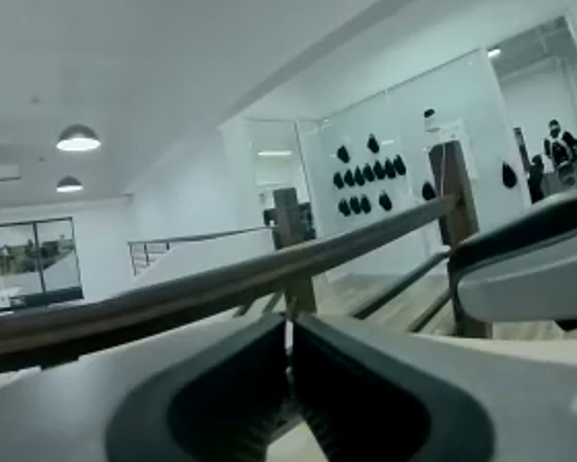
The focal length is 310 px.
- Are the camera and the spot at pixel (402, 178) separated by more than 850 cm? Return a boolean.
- False
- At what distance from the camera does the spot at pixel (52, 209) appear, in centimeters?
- About 481.6 cm.
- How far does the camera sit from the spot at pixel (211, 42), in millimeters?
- About 2533 mm.
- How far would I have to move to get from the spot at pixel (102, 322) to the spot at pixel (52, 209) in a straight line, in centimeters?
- About 592.3 cm.
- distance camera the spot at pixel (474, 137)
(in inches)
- About 114.6 in.
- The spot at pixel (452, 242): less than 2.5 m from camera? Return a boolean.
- True
